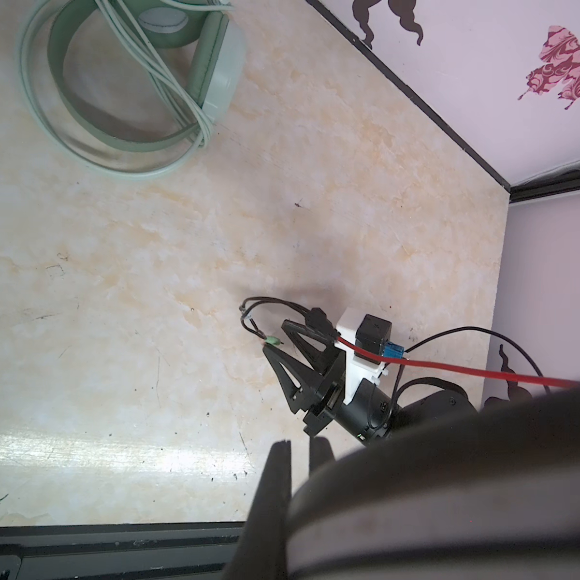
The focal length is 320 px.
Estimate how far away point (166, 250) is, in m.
0.387
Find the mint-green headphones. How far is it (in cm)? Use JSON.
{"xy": [167, 31], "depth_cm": 35.6}
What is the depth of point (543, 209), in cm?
80.1
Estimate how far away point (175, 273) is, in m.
0.392
